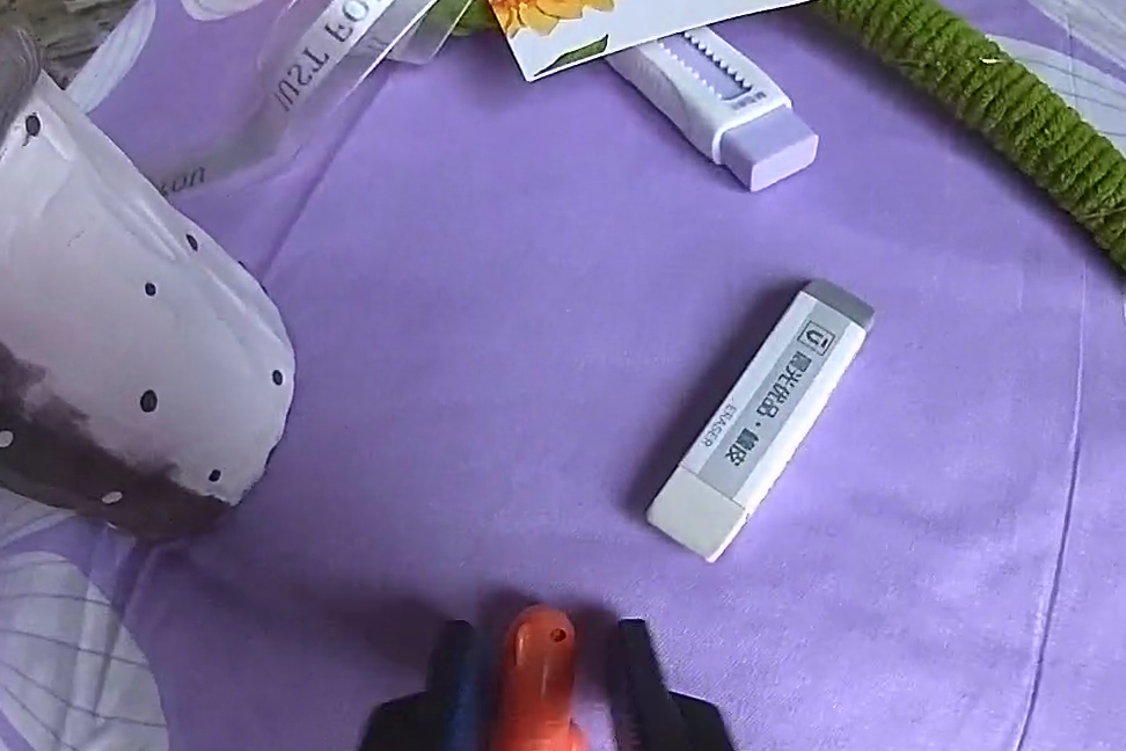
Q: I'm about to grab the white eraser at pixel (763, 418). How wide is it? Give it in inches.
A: 0.6 in
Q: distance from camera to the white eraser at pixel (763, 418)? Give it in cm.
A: 12.8 cm
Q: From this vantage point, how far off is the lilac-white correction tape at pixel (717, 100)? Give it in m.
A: 0.148 m
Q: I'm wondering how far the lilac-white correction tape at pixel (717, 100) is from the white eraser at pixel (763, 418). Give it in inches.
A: 3.1 in
